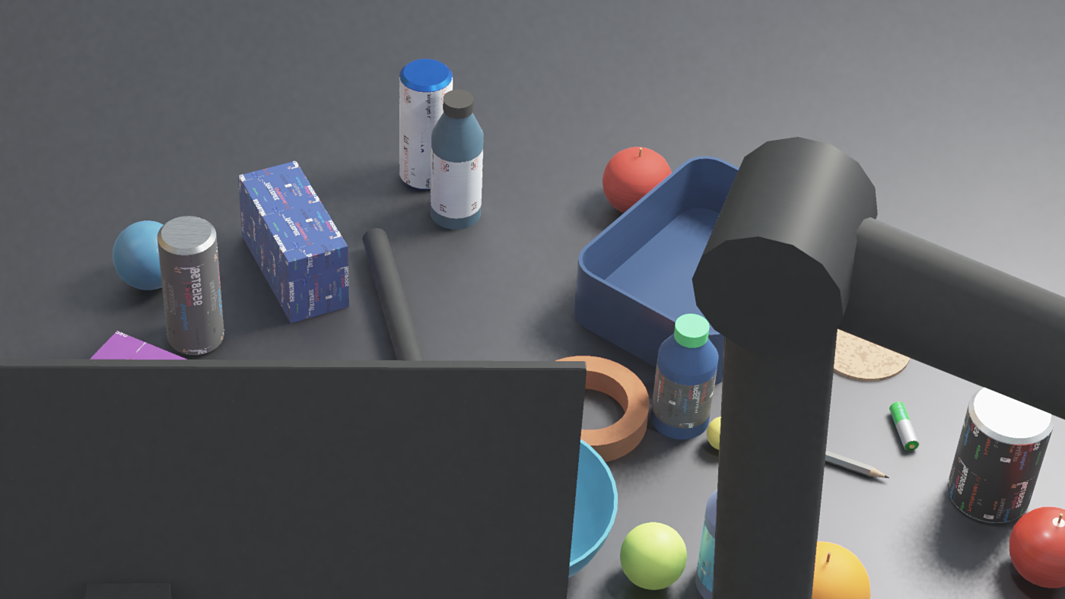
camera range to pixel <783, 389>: 1.2 m
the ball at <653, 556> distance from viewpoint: 1.7 m
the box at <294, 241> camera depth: 2.0 m
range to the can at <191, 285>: 1.9 m
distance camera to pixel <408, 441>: 1.3 m
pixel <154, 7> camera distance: 2.4 m
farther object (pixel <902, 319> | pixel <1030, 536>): pixel <1030, 536>
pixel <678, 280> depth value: 2.1 m
